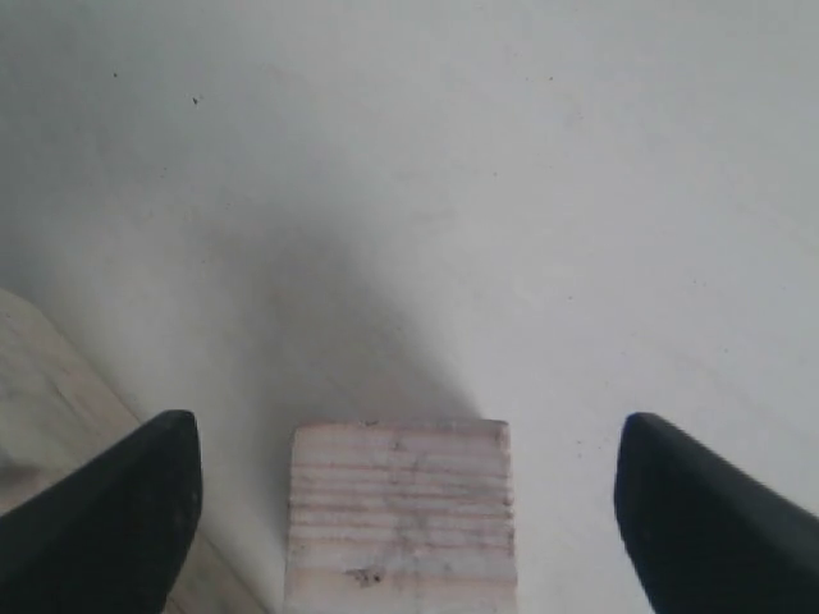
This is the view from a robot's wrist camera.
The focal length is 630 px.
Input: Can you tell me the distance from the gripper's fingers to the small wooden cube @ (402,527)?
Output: approx. 27mm
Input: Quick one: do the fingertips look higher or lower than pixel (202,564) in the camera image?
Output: higher
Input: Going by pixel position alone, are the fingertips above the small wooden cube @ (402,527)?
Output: yes
